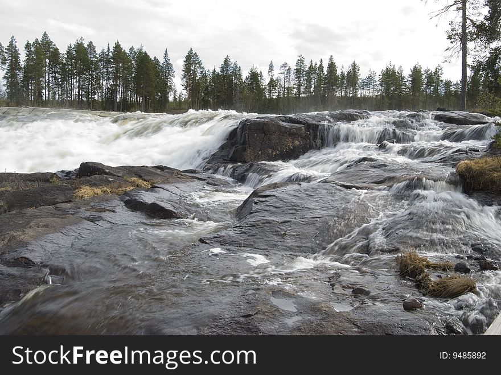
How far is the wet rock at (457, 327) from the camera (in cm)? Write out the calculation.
Endpoints: (444, 327), (464, 327)
Physical size ≈ 19.9 cm
Apparent size = 464 - 444 = 20 px
Focal length ≈ 340 px
Distance = focal length * physical size / apparent size = 340 * 19.9 / 20 = 338.3 cm
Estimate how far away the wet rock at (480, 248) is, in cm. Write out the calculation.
Endpoints: (471, 244), (486, 251)
Physical size ≈ 27.9 cm
Apparent size = sqrt((486 - 471)^2 + (251 - 244)^2) = 17 px
Distance = focal length * physical size / apparent size = 340 * 27.9 / 17 = 558.0 cm
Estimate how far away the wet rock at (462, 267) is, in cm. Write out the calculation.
Endpoints: (454, 268), (470, 268)
Physical size ≈ 22.2 cm
Apparent size = 470 - 454 = 16 px
Distance = focal length * physical size / apparent size = 340 * 22.2 / 16 = 471.8 cm
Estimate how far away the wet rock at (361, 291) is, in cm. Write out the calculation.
Endpoints: (351, 290), (370, 292)
Physical size ≈ 23.1 cm
Apparent size = sqrt((370 - 351)^2 + (292 - 290)^2) = 19 px
Distance = focal length * physical size / apparent size = 340 * 23.1 / 19 = 413.4 cm
